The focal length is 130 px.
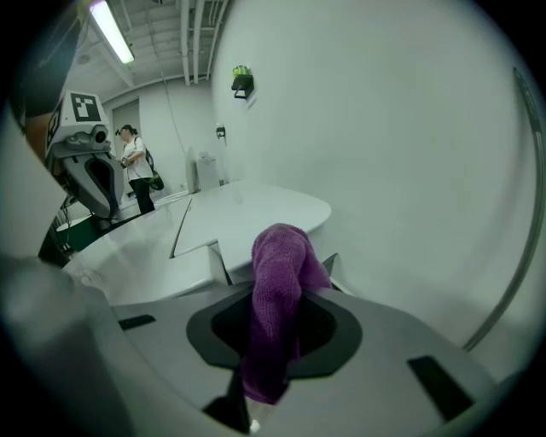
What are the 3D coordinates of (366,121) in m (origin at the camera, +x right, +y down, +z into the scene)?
(0.213, -0.225, 0.223)

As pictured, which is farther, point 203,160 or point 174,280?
point 203,160

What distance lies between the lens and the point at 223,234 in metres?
0.137

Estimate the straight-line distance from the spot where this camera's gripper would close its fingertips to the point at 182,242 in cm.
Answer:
10.5

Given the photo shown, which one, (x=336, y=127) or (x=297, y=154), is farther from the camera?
(x=297, y=154)

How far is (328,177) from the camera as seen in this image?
39.0 cm

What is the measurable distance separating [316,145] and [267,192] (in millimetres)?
285

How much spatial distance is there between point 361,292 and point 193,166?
138.4cm

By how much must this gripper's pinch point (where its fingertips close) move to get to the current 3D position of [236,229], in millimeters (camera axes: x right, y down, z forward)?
(-36, -40, 34)

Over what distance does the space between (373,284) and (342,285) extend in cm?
14.7

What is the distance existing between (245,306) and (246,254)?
4.7 cm

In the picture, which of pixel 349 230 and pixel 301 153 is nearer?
pixel 349 230

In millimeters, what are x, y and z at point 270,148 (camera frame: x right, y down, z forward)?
(-25, -372, 643)

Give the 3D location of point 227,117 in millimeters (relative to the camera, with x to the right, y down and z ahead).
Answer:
(-573, -1192, 1257)

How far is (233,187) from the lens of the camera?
0.356 m

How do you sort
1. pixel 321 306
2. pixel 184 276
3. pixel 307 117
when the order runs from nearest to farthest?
pixel 321 306 → pixel 184 276 → pixel 307 117

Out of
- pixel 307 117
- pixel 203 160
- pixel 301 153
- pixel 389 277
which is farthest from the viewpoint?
pixel 203 160

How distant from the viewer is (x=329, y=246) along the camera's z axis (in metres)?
0.472

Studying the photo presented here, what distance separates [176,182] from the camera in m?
2.308

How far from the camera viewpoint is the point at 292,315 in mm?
74

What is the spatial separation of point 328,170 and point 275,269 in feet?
1.264

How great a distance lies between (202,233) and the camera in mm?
144

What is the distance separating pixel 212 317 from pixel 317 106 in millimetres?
502

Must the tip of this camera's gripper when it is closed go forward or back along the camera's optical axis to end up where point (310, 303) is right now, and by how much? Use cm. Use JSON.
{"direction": "back", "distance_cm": 3.6}

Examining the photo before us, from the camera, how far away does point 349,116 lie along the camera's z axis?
0.253 meters

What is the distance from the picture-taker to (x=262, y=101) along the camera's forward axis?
55.5cm

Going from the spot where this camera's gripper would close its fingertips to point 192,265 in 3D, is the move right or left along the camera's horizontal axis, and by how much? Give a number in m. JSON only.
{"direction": "left", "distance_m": 0.065}
